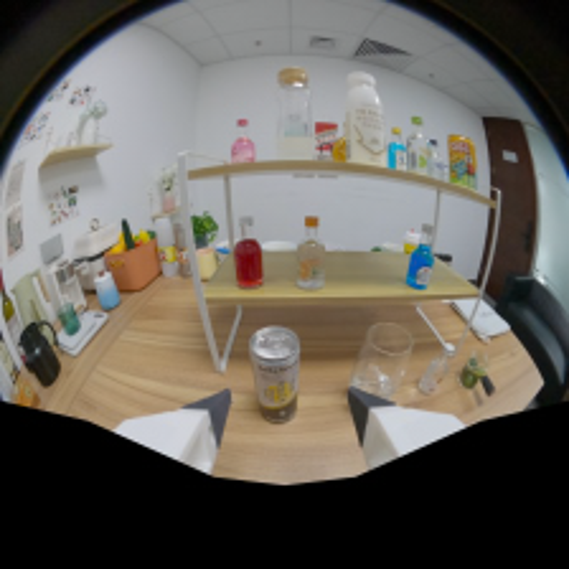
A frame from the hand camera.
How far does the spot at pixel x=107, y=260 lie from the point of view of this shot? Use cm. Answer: 57.3 centimetres
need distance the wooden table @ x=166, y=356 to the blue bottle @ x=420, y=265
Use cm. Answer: 49.1 centimetres
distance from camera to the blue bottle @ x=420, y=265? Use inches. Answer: 11.2 inches
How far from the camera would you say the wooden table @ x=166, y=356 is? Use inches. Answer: 15.6 inches
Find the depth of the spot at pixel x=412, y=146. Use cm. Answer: 21.5 centimetres
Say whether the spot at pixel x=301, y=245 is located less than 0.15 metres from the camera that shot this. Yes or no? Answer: no
